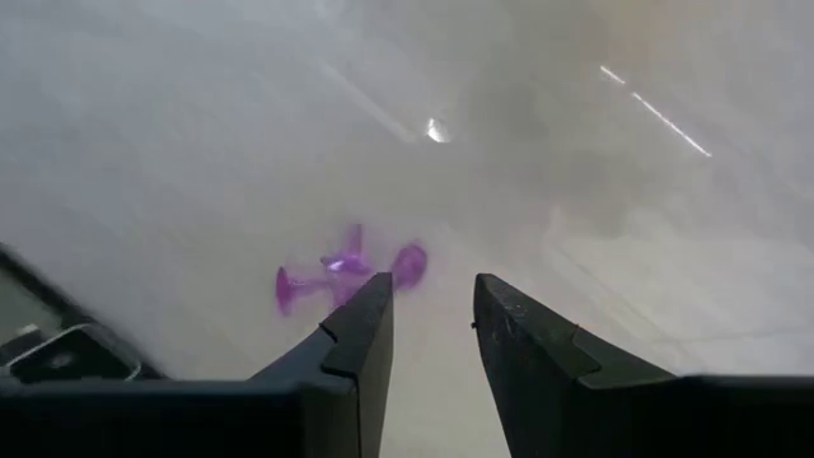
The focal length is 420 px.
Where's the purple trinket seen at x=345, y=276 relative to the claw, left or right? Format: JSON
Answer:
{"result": "left"}
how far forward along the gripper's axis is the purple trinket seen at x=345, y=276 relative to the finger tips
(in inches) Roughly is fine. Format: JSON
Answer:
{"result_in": 3}
